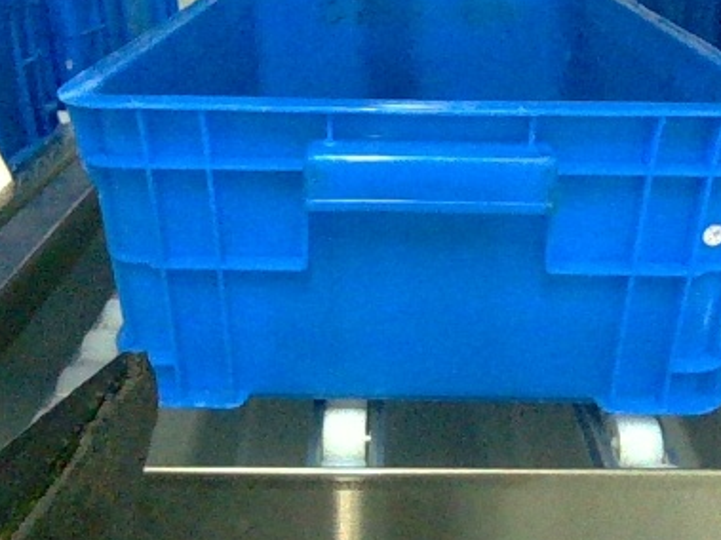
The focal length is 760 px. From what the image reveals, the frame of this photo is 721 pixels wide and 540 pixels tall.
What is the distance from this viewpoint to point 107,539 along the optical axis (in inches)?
3.53

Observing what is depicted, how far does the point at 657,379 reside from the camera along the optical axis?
374 mm

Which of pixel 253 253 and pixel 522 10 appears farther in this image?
pixel 522 10

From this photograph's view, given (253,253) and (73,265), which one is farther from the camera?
(73,265)

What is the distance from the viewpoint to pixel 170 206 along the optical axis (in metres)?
0.339

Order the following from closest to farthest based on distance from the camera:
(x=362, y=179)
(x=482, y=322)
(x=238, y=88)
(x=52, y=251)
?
(x=362, y=179) < (x=482, y=322) < (x=52, y=251) < (x=238, y=88)

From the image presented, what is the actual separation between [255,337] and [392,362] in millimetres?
68

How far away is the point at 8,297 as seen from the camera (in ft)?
1.592

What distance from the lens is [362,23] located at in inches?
27.51

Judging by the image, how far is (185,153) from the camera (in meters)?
0.326

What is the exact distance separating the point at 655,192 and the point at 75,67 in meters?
0.650

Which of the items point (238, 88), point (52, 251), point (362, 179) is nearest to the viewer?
point (362, 179)

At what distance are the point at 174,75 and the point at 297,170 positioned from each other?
179 millimetres

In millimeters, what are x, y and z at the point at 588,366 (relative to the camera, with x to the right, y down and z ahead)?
(112, 47, 374)

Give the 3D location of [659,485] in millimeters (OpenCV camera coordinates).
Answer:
(131, 95, 336)

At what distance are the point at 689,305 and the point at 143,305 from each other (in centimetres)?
25.8

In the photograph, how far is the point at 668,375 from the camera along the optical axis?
1.206 ft

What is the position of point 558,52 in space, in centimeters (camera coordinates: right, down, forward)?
(18.7, -20.6, 69.8)

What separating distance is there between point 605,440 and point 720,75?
194 millimetres

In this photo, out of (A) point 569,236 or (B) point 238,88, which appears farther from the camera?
(B) point 238,88

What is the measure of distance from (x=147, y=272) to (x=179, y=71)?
0.551 feet

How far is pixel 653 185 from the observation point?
0.325m

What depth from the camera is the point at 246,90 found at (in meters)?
0.660
